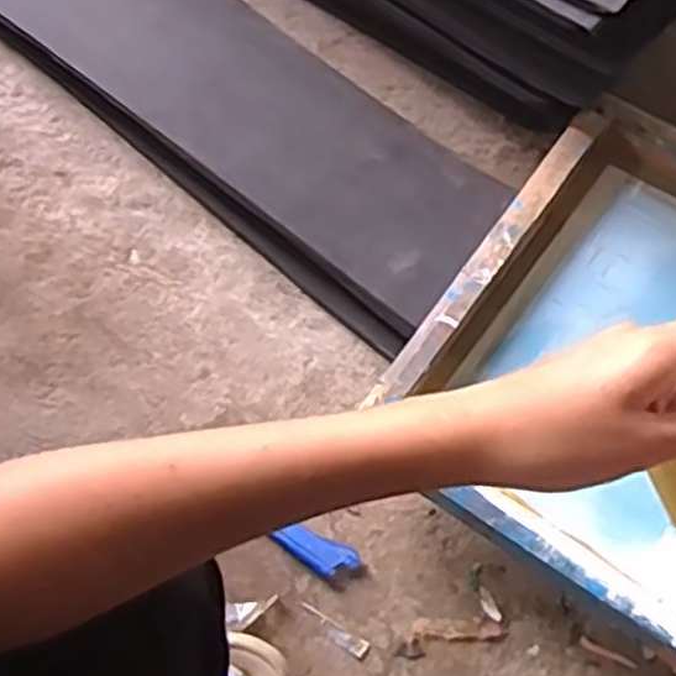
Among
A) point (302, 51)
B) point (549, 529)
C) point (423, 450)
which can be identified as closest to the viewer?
point (423, 450)

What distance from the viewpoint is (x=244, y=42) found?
0.960m

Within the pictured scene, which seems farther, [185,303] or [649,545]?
[185,303]

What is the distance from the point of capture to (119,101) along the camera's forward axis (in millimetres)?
887

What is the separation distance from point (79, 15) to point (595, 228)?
59.3 centimetres

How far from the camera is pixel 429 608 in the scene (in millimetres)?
749

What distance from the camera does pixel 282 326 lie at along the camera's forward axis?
0.868 metres

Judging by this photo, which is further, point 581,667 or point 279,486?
point 581,667

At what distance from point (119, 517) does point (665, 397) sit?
19.5 centimetres

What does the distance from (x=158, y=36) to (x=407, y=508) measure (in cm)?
56.9

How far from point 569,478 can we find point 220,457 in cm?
12.3

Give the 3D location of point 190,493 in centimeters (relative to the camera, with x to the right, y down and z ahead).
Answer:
(-5.1, 5.4, 29.9)

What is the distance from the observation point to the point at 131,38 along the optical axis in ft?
3.121

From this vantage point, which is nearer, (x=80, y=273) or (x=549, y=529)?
(x=549, y=529)

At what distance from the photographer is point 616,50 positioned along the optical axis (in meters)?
0.801

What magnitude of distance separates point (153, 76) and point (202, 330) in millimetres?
277

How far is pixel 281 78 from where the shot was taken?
93.9 cm

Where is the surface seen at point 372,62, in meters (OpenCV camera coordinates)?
(0.039, -0.318, 1.037)

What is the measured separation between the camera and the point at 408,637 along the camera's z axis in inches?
28.95

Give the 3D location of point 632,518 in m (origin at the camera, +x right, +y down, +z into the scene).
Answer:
(0.244, 0.150, 0.730)

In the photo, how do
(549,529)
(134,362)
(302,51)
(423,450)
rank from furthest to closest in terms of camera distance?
1. (302,51)
2. (134,362)
3. (549,529)
4. (423,450)

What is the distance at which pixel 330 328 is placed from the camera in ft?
2.842

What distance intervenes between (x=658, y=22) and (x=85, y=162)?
1.911 feet
